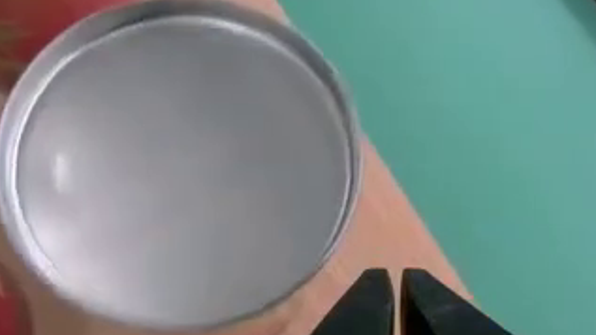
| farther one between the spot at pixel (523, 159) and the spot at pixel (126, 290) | The spot at pixel (523, 159). |
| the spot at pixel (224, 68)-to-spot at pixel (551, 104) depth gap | 15.1 centimetres. |
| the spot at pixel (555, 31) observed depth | 30.8 centimetres. |
